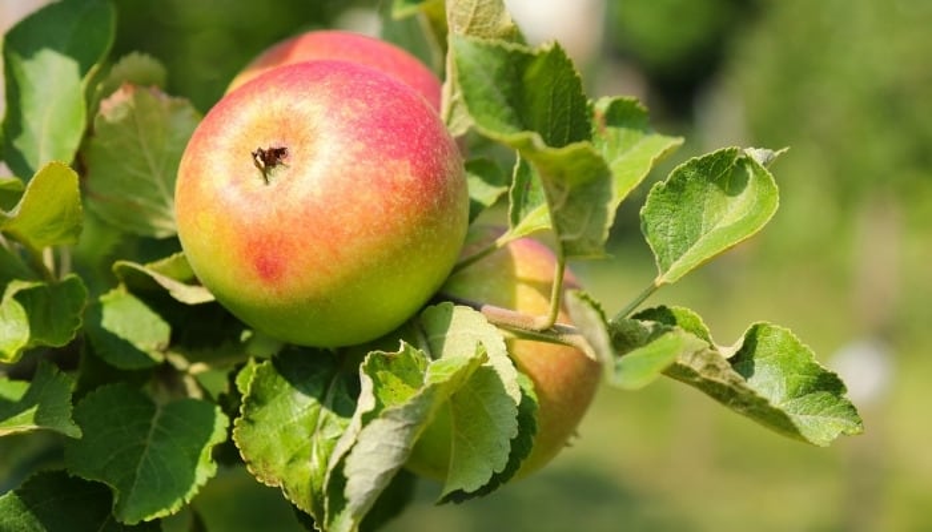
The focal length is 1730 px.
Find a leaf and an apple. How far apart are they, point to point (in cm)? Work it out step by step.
Leaf: pixel (764, 379), depth ≈ 43.2 cm
Apple: pixel (321, 202), depth ≈ 43.2 cm
Difference across the image ≈ 11.9 cm
Depth difference = 43.2 - 43.2 = 0.0 cm
Total distance = √(difference across the image² + depth difference²) = √(11.9² + 0.0²) = 11.9 cm
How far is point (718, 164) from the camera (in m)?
0.450
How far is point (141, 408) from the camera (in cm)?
47.6
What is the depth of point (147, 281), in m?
0.489
